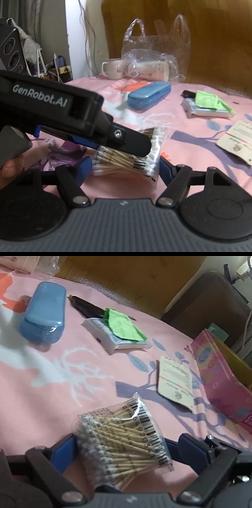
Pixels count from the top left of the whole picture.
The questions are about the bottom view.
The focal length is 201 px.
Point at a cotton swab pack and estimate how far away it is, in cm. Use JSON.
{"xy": [123, 442], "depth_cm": 14.2}
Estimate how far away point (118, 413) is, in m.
0.158
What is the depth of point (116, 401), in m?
0.226
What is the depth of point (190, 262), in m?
0.495
